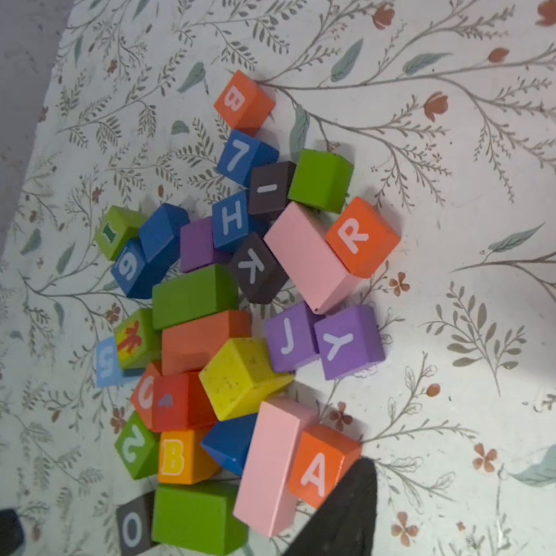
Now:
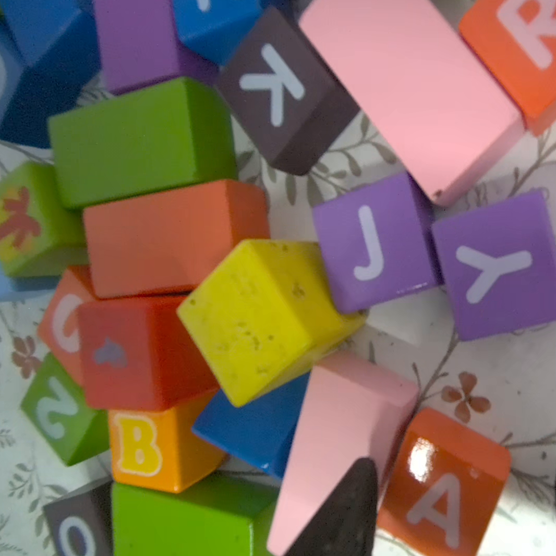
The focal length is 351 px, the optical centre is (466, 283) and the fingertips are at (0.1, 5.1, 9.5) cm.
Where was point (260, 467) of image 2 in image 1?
[232, 463]
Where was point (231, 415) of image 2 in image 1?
[220, 433]
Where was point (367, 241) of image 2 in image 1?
[287, 334]
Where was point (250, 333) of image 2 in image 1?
[228, 382]
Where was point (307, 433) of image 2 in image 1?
[256, 440]
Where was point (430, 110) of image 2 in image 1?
[313, 273]
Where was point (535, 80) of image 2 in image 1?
[352, 258]
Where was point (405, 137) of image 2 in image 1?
[303, 285]
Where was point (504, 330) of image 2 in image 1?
[346, 373]
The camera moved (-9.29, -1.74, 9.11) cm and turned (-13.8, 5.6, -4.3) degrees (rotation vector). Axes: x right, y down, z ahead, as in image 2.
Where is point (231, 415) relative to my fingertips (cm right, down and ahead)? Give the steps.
In image 1: (220, 433)
Lens distortion: small, but non-square pixels can throw off triangulation
Estimated depth ≈ 11.1 cm
Right of the camera ≈ -7.4 cm
Down from the camera ≈ 3.9 cm
From the fingertips = (right, down, depth) - fingertips = (-7.4, 3.9, 11.1) - (0.1, 5.1, 9.5) = (-7.5, -1.2, 1.6) cm
Between the fingers? no
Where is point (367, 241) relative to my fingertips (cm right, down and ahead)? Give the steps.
In image 1: (287, 334)
Lens distortion: small
Corrected for the turn = (287, 334) rotated by (13.8, -5.6, 4.3) degrees = (241, 234)
Shift in x = 241 - 367 = -126 px
Pixels from centre = 241 - 466 = -225 px
Depth = (focal length × move right - pixels from centre × move ahead) / shift = (351 × (-9.29) - (-225) × 9.11) / (-126) = (-3260.79 - (-2049.75)) / (-126) = -1211.04 / (-126) = 9.6 cm
Right of the camera = (x - centre x) × depth / focal length = (367 - 466) × 9.6 / 351 = -2.7 cm
Down from the camera = (y - centre y) × depth / focal length = (241 - 283) × 9.6 / 351 = -1.1 cm
From the fingertips = (right, down, depth) - fingertips = (-2.7, -1.1, 9.6) - (0.1, 5.1, 9.5) = (-2.8, -6.2, 0.1) cm
Between the fingers? no
